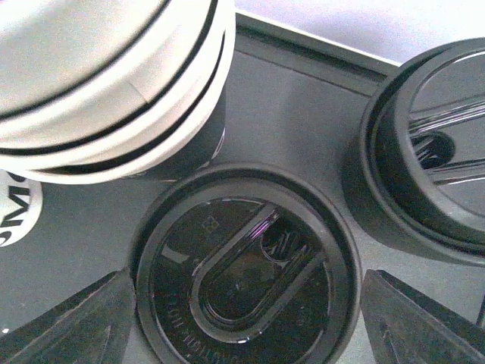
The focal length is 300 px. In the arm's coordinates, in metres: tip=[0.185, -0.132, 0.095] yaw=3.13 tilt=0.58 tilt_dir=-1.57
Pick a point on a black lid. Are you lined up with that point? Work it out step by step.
Black lid: at (430, 136)
Spot straight below the gripper: (248, 282)
Error right in the image ≈ 0.069 m
Error up in the image ≈ 0.053 m
Image right, in the arm's axes = (cos(yaw), sin(yaw)) = (cos(3.13), sin(3.13)) = (-1.000, 0.012)
Image up, in the arm's axes = (-sin(yaw), cos(yaw)) = (-0.012, -1.000)
Move = error right × image right + error up × image up = 0.069 × (-1.000, 0.012) + 0.053 × (-0.012, -1.000) = (-0.070, -0.052) m
New position = tip + move = (0.185, -0.132) + (-0.070, -0.052) = (0.115, -0.184) m
Length of the move = √((-0.070)² + (-0.052)²) = 0.087 m
Lined up (within 0.02 m)? 0.087 ≥ 0.02, so no
